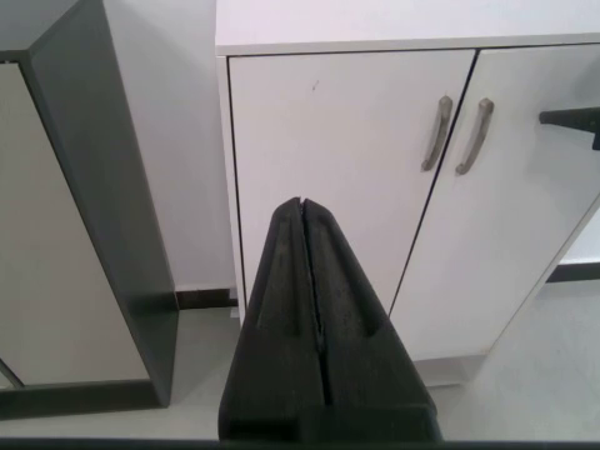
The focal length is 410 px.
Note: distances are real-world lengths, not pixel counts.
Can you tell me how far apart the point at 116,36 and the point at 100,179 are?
0.747ft

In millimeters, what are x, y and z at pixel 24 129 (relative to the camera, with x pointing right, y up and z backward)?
(-273, 95, -382)

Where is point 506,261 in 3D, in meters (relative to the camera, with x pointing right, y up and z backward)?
(0.308, -0.056, -0.632)

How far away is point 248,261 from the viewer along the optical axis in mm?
551

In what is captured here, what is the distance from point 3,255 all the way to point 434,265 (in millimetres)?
587

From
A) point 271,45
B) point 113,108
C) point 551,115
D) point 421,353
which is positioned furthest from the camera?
point 421,353

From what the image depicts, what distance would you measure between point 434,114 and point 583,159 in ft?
0.705

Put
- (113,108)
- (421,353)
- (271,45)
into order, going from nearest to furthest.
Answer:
(271,45), (113,108), (421,353)

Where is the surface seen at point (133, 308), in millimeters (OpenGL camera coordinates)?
(-261, -130, -614)

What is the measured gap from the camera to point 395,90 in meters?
0.414

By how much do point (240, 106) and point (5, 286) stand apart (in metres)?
0.413

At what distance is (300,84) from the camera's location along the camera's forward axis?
395 millimetres

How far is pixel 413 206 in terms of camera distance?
525 millimetres

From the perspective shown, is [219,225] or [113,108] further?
[219,225]

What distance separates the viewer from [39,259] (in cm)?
49.5

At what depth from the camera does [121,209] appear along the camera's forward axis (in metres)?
0.591

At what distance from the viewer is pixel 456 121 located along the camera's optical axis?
452 mm

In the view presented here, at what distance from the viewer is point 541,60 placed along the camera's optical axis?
0.418 metres

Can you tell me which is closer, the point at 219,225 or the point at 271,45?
the point at 271,45

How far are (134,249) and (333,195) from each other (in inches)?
13.74

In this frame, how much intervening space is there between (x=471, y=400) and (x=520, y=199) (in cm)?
53.2

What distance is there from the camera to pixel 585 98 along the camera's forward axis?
45.5cm

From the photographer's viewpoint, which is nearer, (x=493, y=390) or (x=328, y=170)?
(x=328, y=170)
